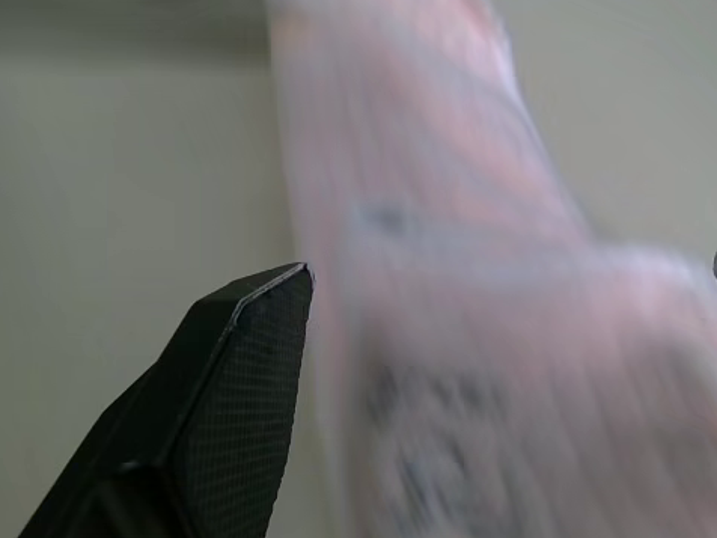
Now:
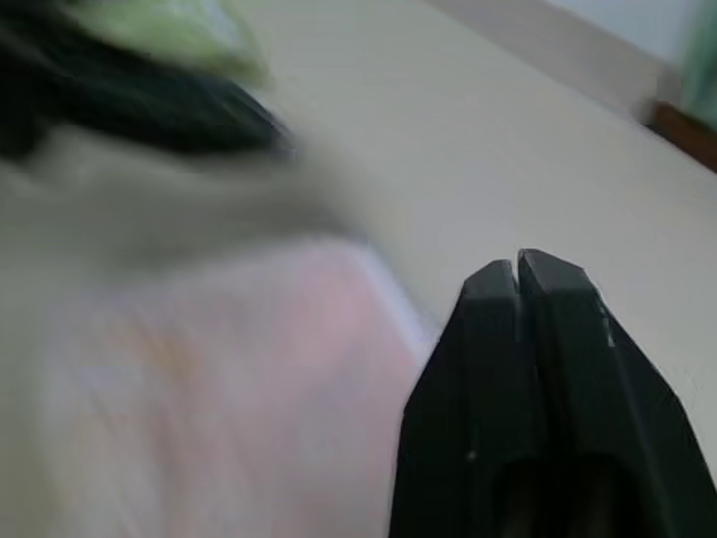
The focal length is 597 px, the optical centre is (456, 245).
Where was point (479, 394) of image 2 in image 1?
on the gripper
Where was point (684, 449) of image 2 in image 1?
on the gripper
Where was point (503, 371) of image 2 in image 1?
on the gripper
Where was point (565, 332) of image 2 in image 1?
on the gripper
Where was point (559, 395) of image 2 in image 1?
on the gripper
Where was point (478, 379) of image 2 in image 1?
on the gripper
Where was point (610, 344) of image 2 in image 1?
on the gripper
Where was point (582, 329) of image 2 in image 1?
on the gripper
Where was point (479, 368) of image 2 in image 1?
on the gripper
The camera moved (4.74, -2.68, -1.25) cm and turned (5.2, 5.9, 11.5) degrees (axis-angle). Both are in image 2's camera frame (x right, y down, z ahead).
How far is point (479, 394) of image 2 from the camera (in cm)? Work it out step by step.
Same point in image 1: it moves with the camera, so can't triangulate
Depth: about 6.2 cm
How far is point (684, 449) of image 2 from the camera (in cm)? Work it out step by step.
Same point in image 1: it moves with the camera, so can't triangulate
Depth: about 6.0 cm
